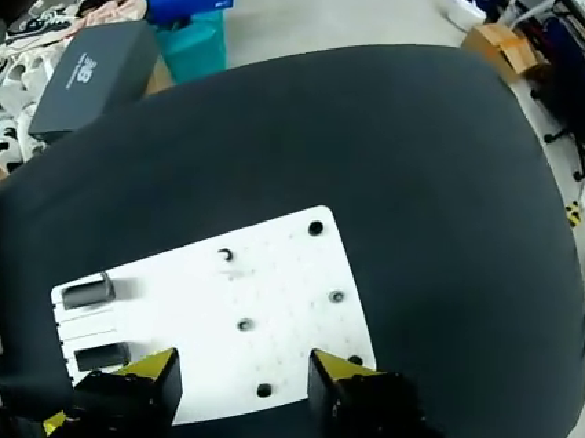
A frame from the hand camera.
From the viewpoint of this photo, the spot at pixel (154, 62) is 0.600 metres away.
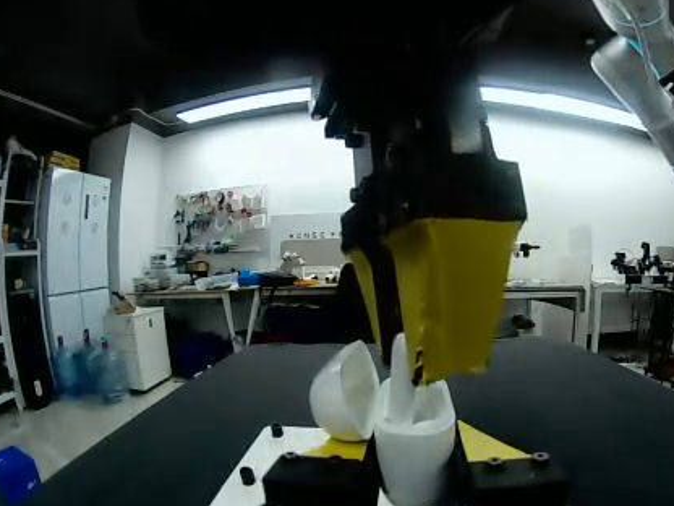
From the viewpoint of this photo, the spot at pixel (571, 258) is 2.460 metres away.
